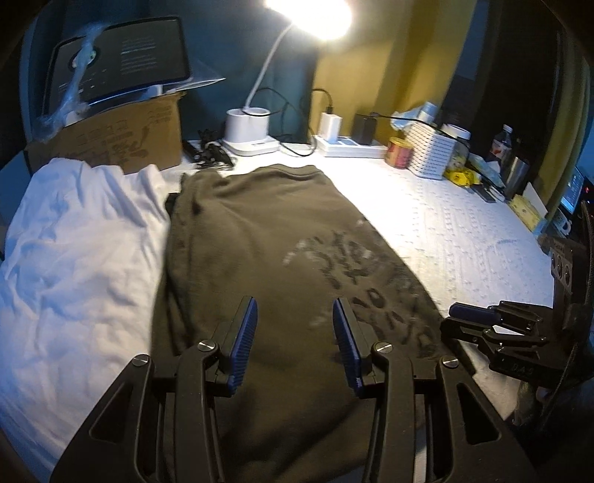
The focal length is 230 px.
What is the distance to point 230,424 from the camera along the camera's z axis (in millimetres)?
97

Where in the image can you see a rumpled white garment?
(74,242)

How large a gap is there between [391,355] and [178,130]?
390 millimetres

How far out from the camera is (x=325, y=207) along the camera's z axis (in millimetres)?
284

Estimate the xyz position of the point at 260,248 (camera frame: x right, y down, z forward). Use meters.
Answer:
(-0.033, 0.003, 0.217)

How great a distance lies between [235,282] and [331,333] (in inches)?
3.38

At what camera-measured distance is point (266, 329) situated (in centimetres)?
15.4

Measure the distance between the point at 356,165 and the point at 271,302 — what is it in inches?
14.61

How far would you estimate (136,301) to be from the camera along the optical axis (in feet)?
0.500

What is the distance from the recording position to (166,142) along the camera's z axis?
11.67 inches

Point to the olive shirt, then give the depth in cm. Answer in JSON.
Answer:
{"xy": [260, 242], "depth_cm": 22.5}

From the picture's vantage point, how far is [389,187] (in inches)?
15.54

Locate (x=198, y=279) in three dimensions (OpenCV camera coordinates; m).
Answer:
(-0.076, 0.027, 0.167)

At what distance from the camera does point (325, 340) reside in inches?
6.17

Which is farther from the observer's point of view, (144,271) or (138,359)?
(144,271)

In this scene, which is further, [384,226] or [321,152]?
[321,152]

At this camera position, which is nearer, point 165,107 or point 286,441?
point 286,441

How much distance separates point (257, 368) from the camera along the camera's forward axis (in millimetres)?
131

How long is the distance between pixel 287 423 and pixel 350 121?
1.795 feet
